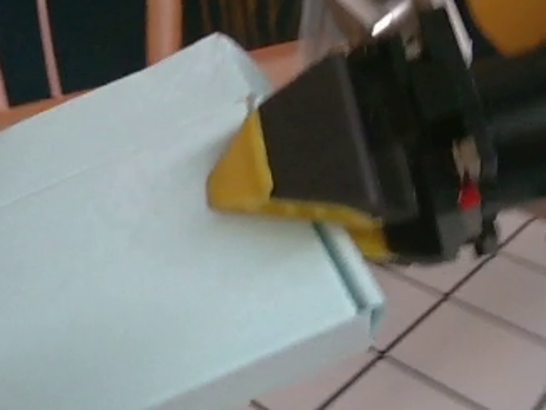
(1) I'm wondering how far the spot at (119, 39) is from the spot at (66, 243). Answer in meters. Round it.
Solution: 0.41
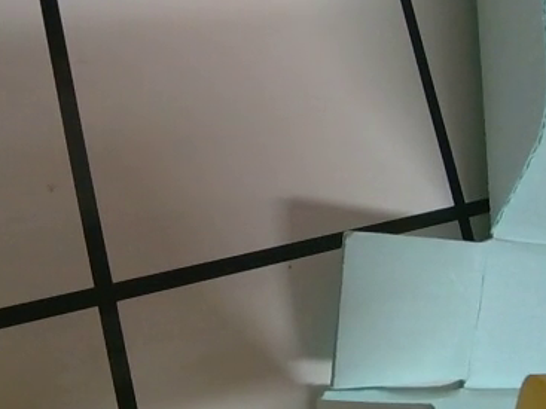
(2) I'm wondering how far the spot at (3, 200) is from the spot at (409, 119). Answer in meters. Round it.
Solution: 0.11
